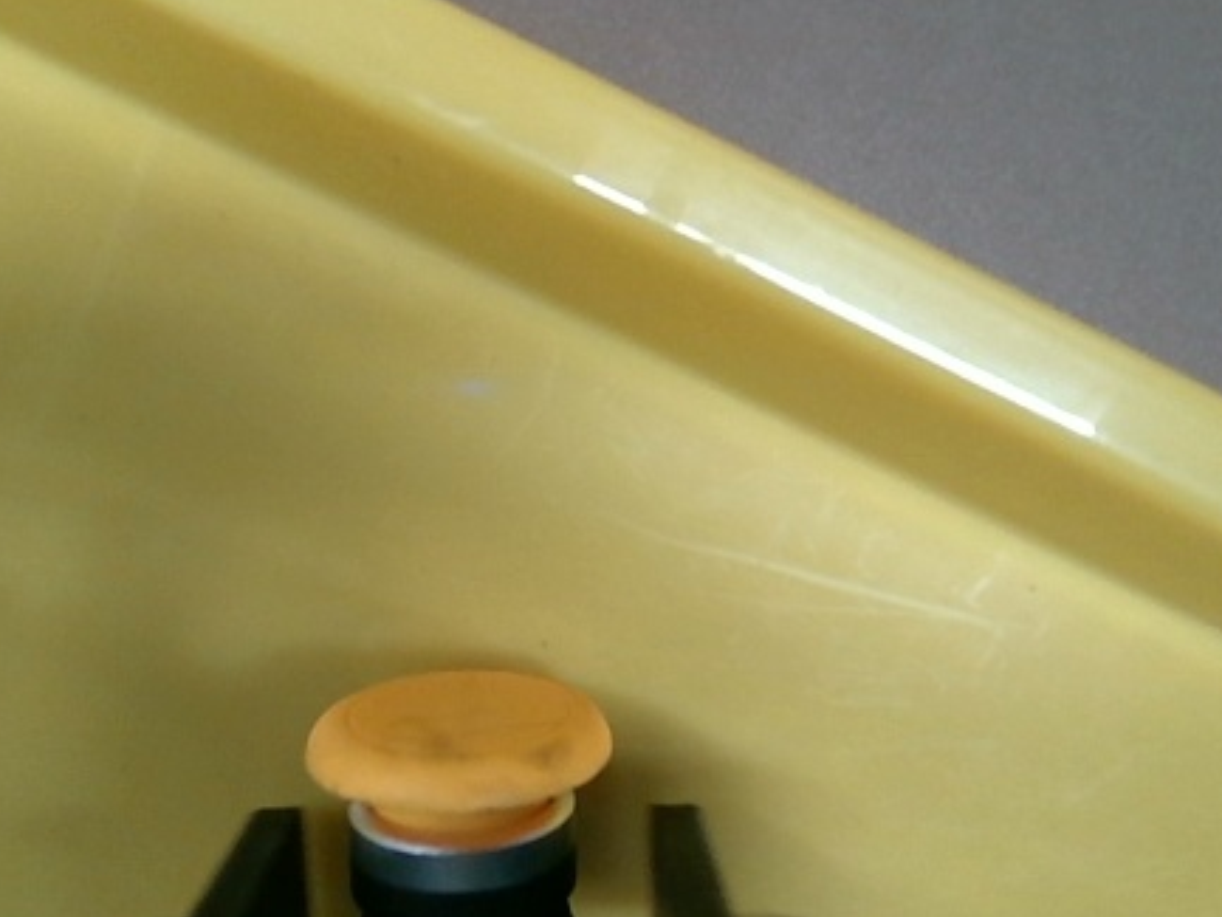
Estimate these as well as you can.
In the image, does the yellow-capped button located at (461,780) appear up or down from the yellow tray located at (571,441)? down
Fingers open to 8 centimeters. Is the yellow-capped button located at (461,780) too wide for them? No.
